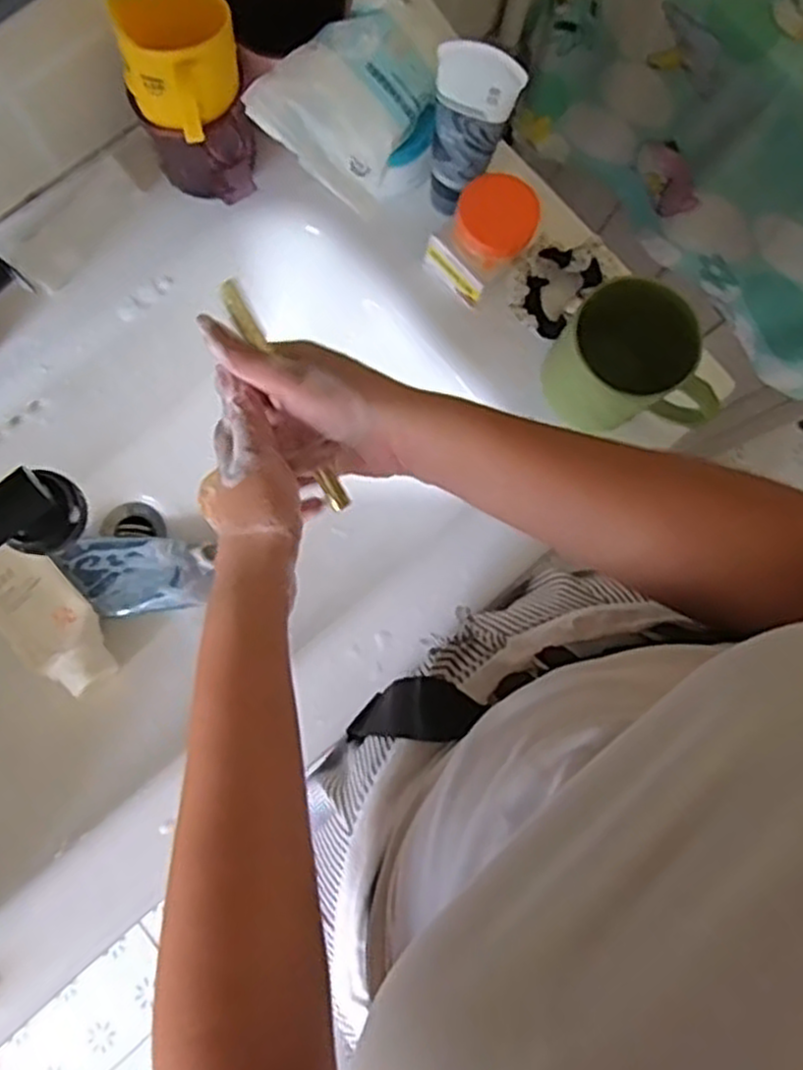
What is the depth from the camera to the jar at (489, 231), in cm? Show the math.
Opposite edges: (529, 184), (441, 279)
Physical size parallel to the image plane ≈ 9.7 cm
Apparent size = √((529 − 441)² + (279 − 184)²) = 129 px
Focal length ≈ 780 px
Depth = focal length × physical size ÷ apparent size = 780 × 9.7 ÷ 129 = 58.7 cm
